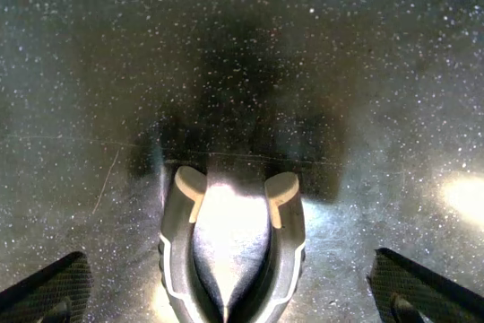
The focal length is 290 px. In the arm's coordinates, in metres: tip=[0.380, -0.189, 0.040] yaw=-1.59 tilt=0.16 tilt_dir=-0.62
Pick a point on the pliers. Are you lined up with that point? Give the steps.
Pliers: pixel (260, 308)
Spot straight below the gripper: (221, 226)
Error right in the image ~ 0.016 m
Error up in the image ~ -0.032 m
Image right, in the arm's axes = (cos(yaw), sin(yaw)) = (cos(-1.59), sin(-1.59)) = (-0.019, -1.000)
Image up, in the arm's axes = (-sin(yaw), cos(yaw)) = (1.000, -0.019)
Move = error right * image right + error up * image up = 0.016 * (-0.019, -1.000) + (-0.032) * (1.000, -0.019) = (-0.032, -0.015) m
Goal = tip + move = (0.380, -0.189) + (-0.032, -0.015) = (0.348, -0.204) m
Distance to move = sqrt((-0.032)**2 + (-0.015)**2) = 0.035 m
Lined up (within 0.02 m)? 0.035 >= 0.02, so no
